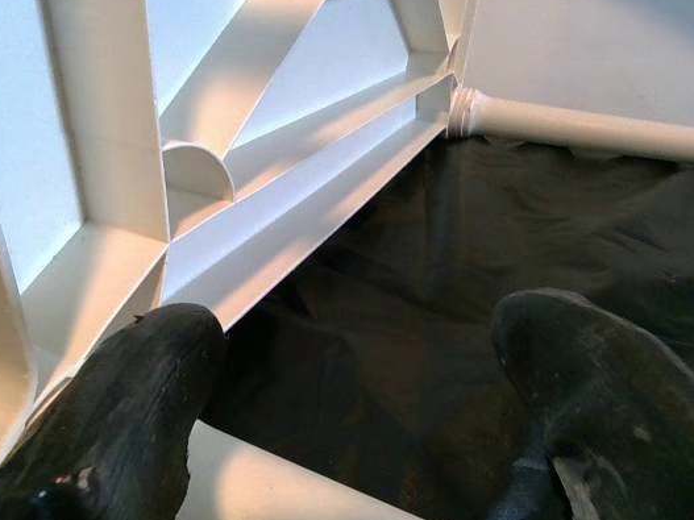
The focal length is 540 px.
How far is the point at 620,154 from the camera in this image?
19.56 inches

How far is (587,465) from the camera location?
2.83 inches

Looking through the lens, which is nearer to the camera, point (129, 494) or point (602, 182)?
point (129, 494)

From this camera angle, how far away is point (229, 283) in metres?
0.26

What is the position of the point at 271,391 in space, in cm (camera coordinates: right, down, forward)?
(-3.0, 5.2, 20.7)

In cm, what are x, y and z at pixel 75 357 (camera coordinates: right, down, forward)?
(-7.8, 2.8, 14.8)

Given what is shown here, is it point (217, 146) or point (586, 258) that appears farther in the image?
point (586, 258)

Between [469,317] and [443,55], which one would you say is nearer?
[469,317]

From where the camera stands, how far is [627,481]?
66mm

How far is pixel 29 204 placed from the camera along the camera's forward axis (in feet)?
0.51

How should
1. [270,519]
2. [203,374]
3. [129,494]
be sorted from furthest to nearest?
[270,519]
[203,374]
[129,494]

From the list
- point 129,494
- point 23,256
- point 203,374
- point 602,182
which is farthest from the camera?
point 602,182

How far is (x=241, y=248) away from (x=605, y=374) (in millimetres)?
231

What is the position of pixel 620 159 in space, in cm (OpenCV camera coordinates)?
(24.6, -9.0, 49.4)

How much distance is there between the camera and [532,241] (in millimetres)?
344

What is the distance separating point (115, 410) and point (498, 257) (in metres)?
0.29

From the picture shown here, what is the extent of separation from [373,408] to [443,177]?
28.2cm

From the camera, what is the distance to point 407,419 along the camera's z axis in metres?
0.20

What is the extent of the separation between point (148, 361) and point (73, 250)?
11.9cm

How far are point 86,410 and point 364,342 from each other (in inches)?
7.18

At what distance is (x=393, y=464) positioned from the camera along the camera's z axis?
0.590ft

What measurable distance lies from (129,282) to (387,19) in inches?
12.13

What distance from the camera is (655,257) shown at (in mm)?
325
